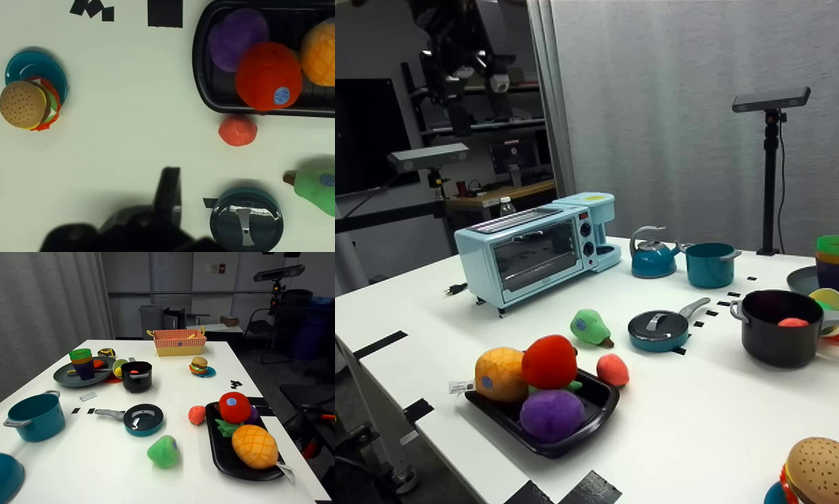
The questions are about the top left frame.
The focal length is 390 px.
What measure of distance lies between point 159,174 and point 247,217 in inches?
6.08

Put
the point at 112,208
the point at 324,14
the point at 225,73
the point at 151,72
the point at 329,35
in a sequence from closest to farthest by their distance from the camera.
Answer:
the point at 329,35, the point at 324,14, the point at 225,73, the point at 151,72, the point at 112,208

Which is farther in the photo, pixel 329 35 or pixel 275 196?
pixel 275 196

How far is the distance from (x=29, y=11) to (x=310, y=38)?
39.6 cm

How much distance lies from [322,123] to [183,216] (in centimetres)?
26.9

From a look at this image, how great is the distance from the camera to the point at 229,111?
55.3 centimetres

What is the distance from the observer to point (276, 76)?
0.44m

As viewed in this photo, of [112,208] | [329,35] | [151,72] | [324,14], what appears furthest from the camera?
[112,208]

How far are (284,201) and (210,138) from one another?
0.15m

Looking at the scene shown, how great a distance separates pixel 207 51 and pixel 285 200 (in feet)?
0.85

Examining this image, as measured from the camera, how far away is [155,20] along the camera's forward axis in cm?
55.6

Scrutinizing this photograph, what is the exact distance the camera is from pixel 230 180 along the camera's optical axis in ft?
2.00

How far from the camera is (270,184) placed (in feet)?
1.95

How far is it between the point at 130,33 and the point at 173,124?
5.75 inches

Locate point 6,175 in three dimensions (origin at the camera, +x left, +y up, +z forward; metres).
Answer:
(0.269, -0.083, 0.695)

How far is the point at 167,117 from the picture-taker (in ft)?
1.96

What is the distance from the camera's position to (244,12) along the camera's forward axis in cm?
48.8

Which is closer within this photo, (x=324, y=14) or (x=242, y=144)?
(x=324, y=14)

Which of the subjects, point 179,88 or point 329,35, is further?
point 179,88

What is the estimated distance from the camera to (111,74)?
59.7 cm

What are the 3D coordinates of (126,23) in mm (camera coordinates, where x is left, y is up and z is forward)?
(57, 144, 568)

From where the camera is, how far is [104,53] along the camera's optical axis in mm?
589

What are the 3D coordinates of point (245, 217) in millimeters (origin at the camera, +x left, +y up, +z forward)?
(-119, -138, 587)
